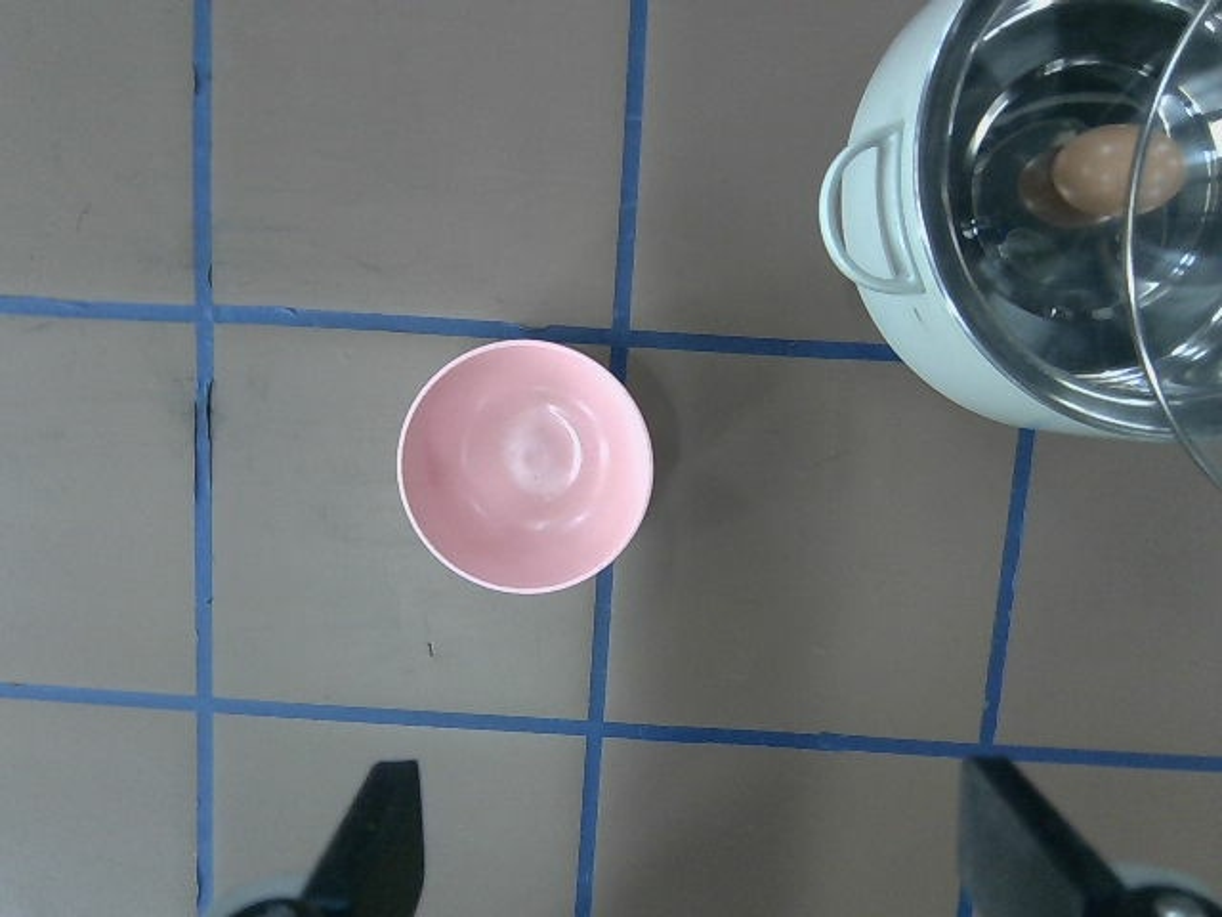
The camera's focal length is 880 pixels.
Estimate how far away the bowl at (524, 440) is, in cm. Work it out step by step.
True size ≈ 13.4 cm
Edge pixels: (398, 467), (652, 467)
Size in pixels = 652 - 398 = 254 px
Distance from the camera = focal length · true size / size in pixels = 880 · 13.4 / 254 = 46.4 cm
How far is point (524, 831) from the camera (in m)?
0.55
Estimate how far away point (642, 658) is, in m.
0.54
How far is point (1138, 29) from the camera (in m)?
0.43
